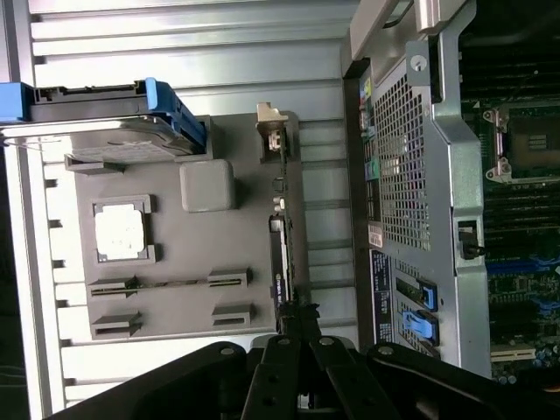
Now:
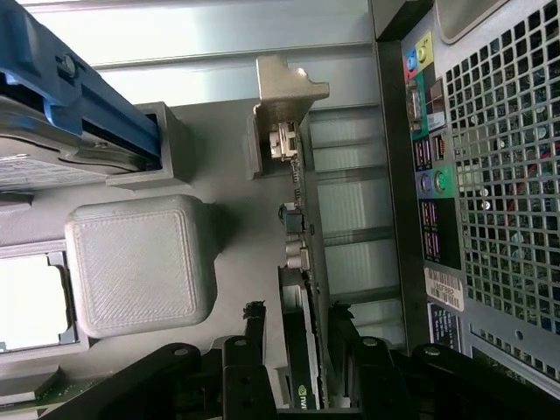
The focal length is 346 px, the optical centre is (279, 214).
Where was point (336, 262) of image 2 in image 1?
[312, 221]
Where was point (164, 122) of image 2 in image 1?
[208, 126]
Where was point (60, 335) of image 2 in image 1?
[138, 253]
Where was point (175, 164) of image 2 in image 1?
[214, 151]
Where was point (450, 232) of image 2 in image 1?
[377, 199]
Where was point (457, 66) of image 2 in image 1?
[378, 100]
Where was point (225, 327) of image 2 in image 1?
[238, 257]
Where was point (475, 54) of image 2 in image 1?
[385, 94]
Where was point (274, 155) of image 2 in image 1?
[270, 148]
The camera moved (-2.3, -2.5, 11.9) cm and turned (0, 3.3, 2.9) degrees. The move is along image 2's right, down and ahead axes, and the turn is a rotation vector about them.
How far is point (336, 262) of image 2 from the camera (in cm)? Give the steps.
Same point in image 1: (312, 221)
Lens distortion: small
Corrected for the turn = (312, 221) rotated by (0, -3.3, -2.9) degrees = (292, 220)
Parallax in x = 292 − 336 = -44 px
Pixels from centre = 292 − 279 = 13 px
Depth = (focal length × move right − pixels from centre × move ahead) ÷ parallax = (346 × (-2.3) − 13 × 11.9) ÷ (-44) = (-795.8 − 154.7) ÷ (-44) = -950.5 ÷ (-44) = 21.6 cm
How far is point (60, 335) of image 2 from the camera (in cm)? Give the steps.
Same point in image 1: (138, 253)
Lens distortion: small
Corrected for the turn = (138, 253) rotated by (0, -3.3, -2.9) degrees = (116, 262)
Parallax in y = 262 − 335 = -73 px
Pixels from centre = 262 − 214 = 48 px
Depth = (focal length × move down − pixels from centre × move ahead) ÷ parallax = (346 × (-2.5) − 48 × 11.9) ÷ (-73) = (-865 − 571.2) ÷ (-73) = -1436.2 ÷ (-73) = 19.7 cm
